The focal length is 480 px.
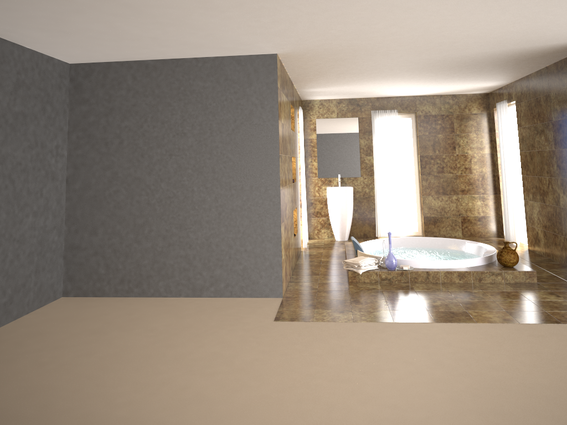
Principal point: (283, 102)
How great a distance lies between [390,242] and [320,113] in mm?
3717

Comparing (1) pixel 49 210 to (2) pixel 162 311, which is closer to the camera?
(2) pixel 162 311

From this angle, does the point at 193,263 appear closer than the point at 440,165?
Yes

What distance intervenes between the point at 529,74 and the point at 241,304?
4995mm

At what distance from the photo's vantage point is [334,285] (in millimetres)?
5229

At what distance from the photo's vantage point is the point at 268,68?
201 inches

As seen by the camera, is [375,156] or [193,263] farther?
[375,156]

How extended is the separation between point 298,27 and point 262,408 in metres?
2.80

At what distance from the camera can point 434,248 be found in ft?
22.5

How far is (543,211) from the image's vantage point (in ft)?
21.2

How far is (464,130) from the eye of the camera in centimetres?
850

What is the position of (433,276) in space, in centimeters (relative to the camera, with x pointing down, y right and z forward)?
(190, 164, 524)

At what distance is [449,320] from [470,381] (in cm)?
113

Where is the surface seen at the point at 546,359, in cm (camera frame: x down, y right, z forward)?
(170, 173, 316)

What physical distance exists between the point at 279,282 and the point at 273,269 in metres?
0.14

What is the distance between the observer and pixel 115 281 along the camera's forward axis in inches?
196

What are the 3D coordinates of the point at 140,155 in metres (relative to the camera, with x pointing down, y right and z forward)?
(0.57, -1.53, 5.13)

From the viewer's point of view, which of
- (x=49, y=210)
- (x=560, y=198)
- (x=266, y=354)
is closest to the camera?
(x=266, y=354)

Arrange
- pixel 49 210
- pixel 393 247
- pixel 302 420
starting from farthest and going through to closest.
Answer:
pixel 393 247, pixel 49 210, pixel 302 420

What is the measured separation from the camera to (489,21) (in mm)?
4109

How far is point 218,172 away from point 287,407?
2655 millimetres

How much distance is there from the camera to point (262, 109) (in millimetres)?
5045

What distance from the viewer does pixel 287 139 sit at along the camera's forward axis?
588 centimetres
